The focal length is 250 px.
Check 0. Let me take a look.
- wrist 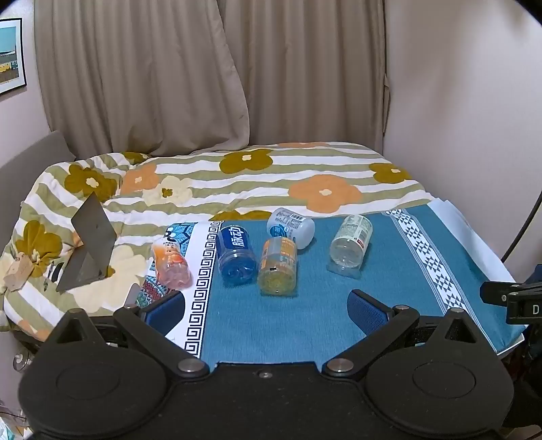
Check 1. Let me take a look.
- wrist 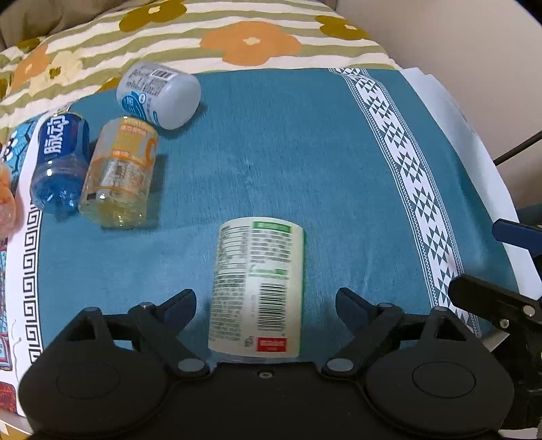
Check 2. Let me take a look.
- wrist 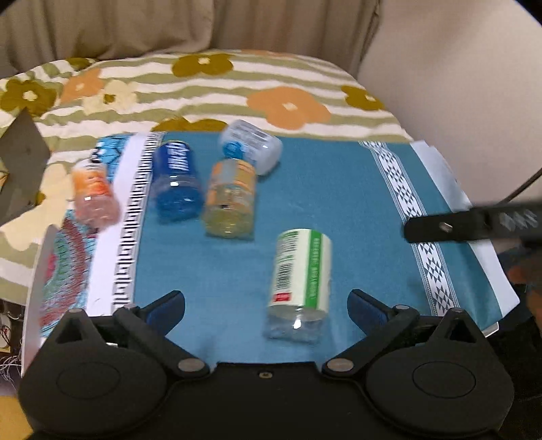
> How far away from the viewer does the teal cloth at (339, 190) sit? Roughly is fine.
about 377 millimeters
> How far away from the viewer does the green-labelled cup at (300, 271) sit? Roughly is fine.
about 233 millimeters
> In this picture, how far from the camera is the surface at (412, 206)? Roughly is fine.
about 390 millimeters
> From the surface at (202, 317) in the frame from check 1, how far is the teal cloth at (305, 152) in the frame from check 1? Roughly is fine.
about 182 millimeters
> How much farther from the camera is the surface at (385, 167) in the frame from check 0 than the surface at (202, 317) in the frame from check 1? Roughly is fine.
925 millimeters
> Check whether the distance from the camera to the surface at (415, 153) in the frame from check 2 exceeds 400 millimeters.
yep
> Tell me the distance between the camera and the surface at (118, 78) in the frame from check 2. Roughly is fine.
about 778 millimeters
